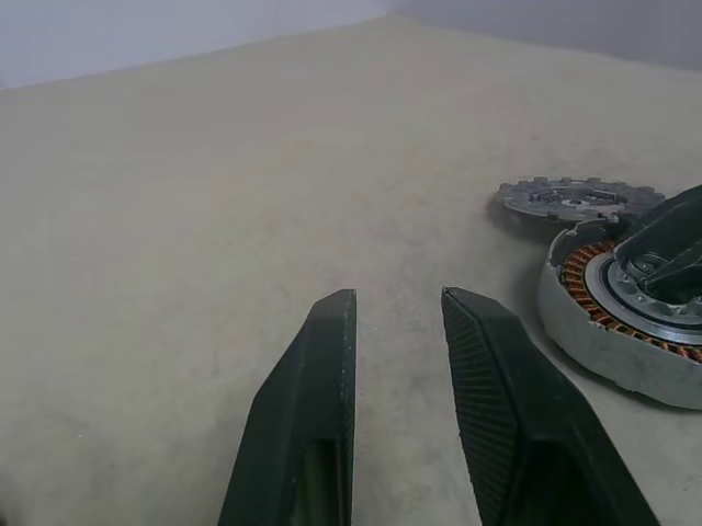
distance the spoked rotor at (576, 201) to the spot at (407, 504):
7.0 in
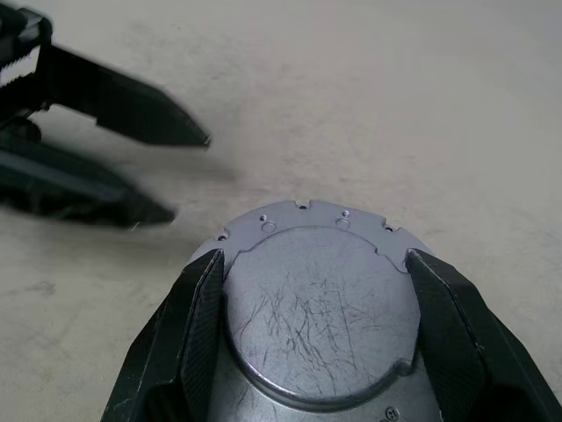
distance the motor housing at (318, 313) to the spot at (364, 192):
3.3 in
